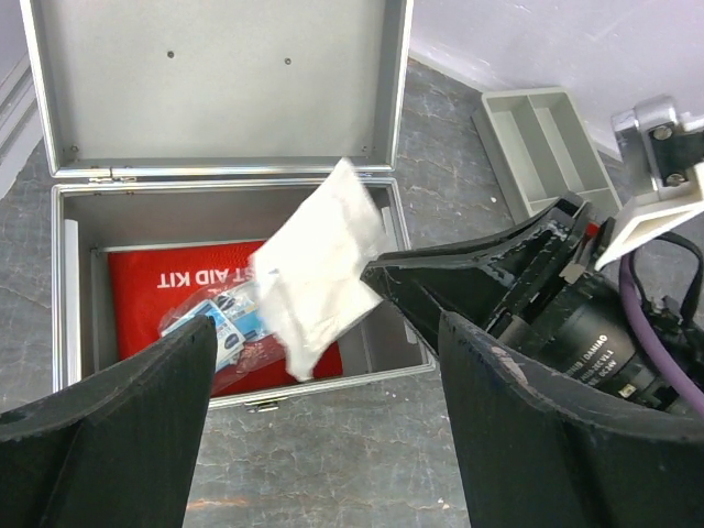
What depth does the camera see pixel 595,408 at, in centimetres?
Roughly 7.8 centimetres.
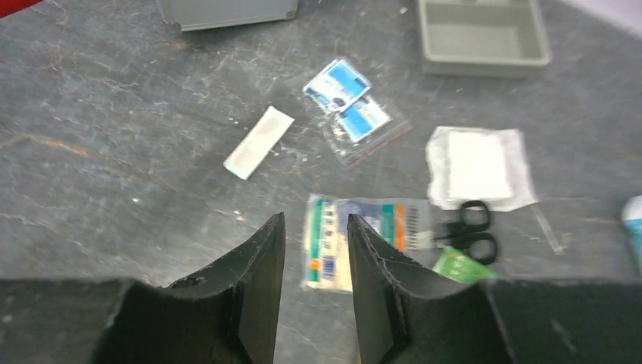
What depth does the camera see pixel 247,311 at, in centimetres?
Roughly 7.0 centimetres.
